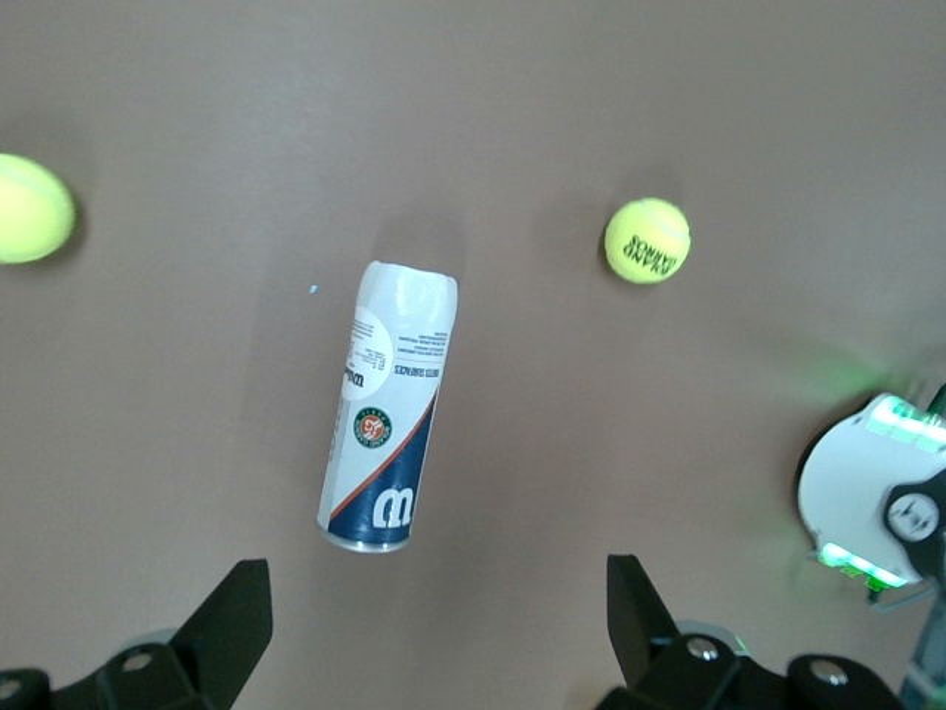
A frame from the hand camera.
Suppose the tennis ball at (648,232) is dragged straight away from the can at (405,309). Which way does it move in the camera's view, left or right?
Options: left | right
right
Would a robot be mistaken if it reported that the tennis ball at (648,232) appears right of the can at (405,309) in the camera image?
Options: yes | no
no
